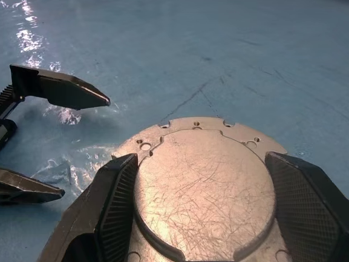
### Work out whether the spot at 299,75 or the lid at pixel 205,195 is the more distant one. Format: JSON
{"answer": "spot at 299,75"}

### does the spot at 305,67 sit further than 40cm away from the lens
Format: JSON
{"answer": false}

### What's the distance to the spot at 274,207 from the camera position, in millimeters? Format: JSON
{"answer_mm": 87}

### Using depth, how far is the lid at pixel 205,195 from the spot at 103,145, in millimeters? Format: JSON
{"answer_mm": 98}

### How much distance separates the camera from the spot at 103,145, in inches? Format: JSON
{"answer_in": 6.6}

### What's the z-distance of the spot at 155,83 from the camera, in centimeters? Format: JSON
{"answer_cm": 22.8}

